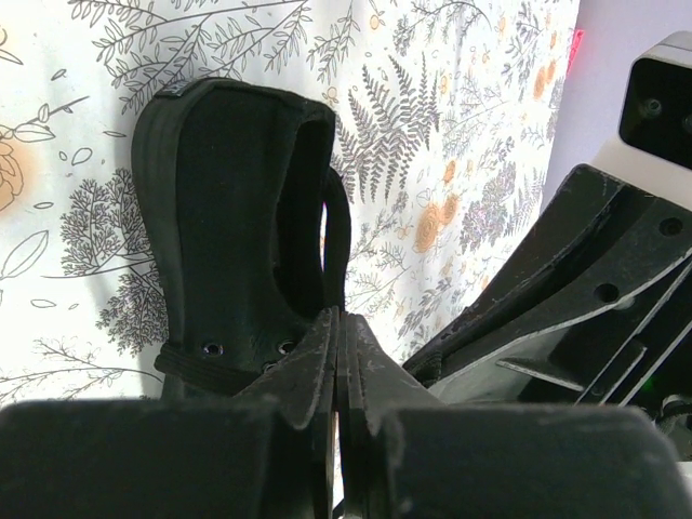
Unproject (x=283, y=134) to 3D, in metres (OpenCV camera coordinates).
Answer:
(-0.021, -0.041, 0.155)

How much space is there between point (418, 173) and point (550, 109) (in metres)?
0.35

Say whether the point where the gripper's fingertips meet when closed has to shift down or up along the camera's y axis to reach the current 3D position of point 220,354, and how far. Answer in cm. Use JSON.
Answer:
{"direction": "down", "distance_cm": 1.9}

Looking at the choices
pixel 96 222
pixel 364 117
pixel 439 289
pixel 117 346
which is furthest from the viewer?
pixel 439 289

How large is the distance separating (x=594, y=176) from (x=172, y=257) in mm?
173

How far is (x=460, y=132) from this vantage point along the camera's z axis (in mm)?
421

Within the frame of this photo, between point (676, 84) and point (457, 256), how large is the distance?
333 mm

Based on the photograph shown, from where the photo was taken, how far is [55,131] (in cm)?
16.2

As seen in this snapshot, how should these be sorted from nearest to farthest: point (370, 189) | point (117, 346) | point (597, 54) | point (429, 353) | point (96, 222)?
point (429, 353), point (96, 222), point (117, 346), point (370, 189), point (597, 54)

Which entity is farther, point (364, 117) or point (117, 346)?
point (364, 117)

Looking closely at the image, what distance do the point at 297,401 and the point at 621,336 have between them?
13.4 cm

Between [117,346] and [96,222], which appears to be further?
[117,346]

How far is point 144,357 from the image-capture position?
0.22 m

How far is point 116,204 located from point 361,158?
167 mm

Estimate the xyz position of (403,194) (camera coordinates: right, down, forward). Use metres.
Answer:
(0.046, -0.052, 0.369)

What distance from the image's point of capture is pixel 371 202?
0.34 meters

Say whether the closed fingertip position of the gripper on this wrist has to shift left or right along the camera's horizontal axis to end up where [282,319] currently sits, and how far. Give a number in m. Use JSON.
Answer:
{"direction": "left", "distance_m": 0.025}

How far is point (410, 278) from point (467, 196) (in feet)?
0.39

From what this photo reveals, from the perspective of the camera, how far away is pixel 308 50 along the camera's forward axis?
24.6 cm

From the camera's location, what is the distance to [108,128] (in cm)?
17.6

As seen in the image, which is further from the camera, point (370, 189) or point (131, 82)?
point (370, 189)

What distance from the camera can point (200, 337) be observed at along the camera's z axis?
0.19 meters

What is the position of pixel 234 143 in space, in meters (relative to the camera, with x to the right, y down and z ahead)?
(-0.039, -0.040, 0.161)

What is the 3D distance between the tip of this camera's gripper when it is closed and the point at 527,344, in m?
0.06

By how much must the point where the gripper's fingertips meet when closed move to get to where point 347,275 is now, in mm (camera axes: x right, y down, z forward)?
(2, -9, 187)

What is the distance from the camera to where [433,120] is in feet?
1.23

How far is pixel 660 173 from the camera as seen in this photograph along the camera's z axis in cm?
18.6
